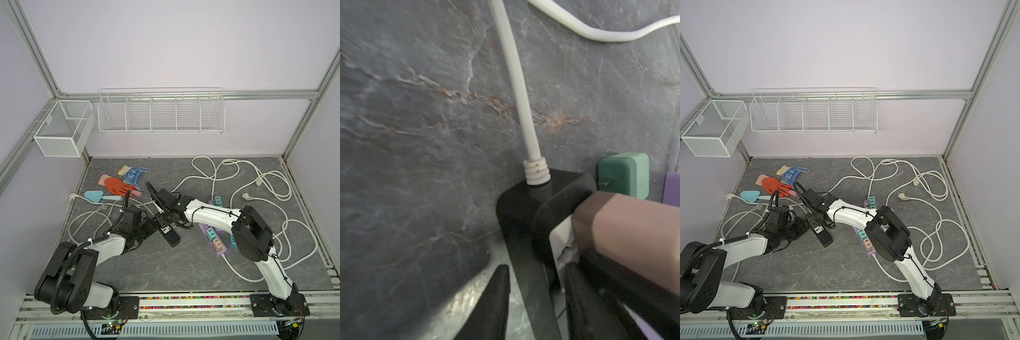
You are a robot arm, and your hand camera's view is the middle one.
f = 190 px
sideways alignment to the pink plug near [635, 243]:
4 centimeters to the right
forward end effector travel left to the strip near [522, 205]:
1 centimeter
